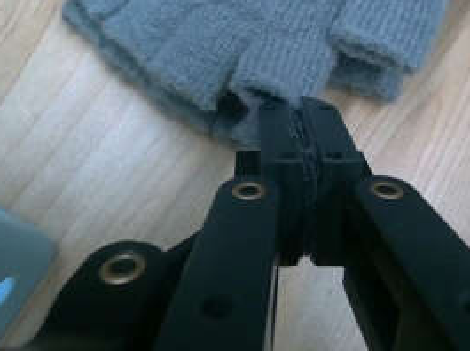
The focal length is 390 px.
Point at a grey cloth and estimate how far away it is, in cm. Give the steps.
Pixel: (240, 15)
Edge pixels: (87, 35), (435, 35)
Apparent size = 435 − 87 = 348 px
True size ≈ 11.4 cm
Depth = focal length × true size ÷ apparent size = 390 × 11.4 ÷ 348 = 12.8 cm
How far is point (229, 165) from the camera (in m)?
0.13
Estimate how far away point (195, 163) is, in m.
0.13
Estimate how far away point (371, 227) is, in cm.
6.7
